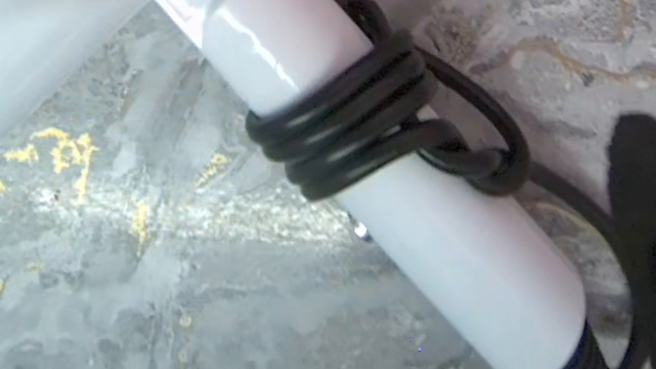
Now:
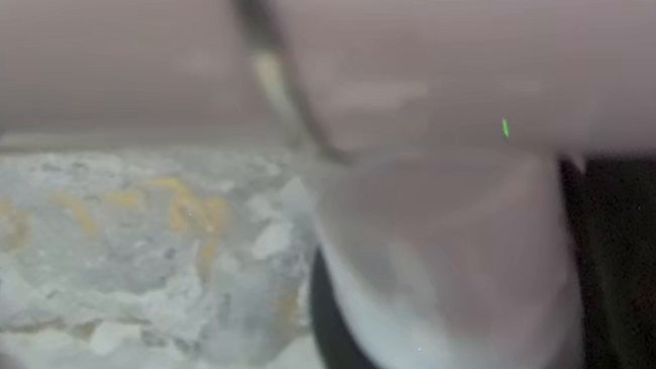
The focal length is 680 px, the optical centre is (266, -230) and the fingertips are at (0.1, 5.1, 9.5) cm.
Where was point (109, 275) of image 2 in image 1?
[14, 228]
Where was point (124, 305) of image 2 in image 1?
[26, 253]
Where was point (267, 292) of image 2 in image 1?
[123, 210]
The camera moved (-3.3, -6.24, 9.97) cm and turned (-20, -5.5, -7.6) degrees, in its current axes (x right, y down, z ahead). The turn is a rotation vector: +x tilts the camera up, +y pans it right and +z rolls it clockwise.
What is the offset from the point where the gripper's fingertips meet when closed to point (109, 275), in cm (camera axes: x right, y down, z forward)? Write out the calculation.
In image 1: (14, 228)
Lens distortion: small
Corrected for the turn = (14, 228) rotated by (20, 5.5, 7.6) degrees = (81, -94)
Parallax in y = -94 - 275 = -369 px
Pixels from centre = -94 - (-230) = 136 px
Depth = (focal length * move down - pixels from centre * move ahead) / parallax = (680 * (-6.24) - 136 * 9.97) / (-369) = (-4243.2 - 1355.92) / (-369) = -5599.12 / (-369) = 15.2 cm
Right of the camera: about -3.5 cm
Down from the camera: about 10.5 cm
From the fingertips = (right, down, depth) - fingertips = (-3.5, 10.5, 15.2) - (0.1, 5.1, 9.5) = (-3.6, 5.4, 5.7) cm
If I closed now, would that point be between the fingertips? no
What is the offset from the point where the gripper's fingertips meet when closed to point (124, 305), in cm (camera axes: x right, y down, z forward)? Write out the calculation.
In image 1: (26, 253)
Lens distortion: small
Corrected for the turn = (26, 253) rotated by (20, 5.5, 7.6) degrees = (90, -75)
Parallax in y = -75 - 305 = -380 px
Pixels from centre = -75 - (-230) = 155 px
Depth = (focal length * move down - pixels from centre * move ahead) / parallax = (680 * (-6.24) - 155 * 9.97) / (-380) = (-4243.2 - 1545.35) / (-380) = -5788.55 / (-380) = 15.2 cm
Right of the camera: about -3.2 cm
Down from the camera: about 11.2 cm
From the fingertips = (right, down, depth) - fingertips = (-3.2, 11.2, 15.2) - (0.1, 5.1, 9.5) = (-3.3, 6.1, 5.7) cm
If I closed now, would that point be between the fingertips? no
